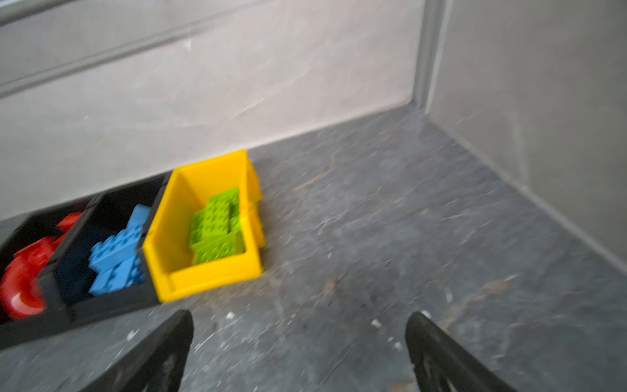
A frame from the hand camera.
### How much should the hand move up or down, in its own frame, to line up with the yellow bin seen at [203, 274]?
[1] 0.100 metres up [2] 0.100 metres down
2

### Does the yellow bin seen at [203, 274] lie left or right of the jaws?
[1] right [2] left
2

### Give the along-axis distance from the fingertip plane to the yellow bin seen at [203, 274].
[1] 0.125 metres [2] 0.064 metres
1

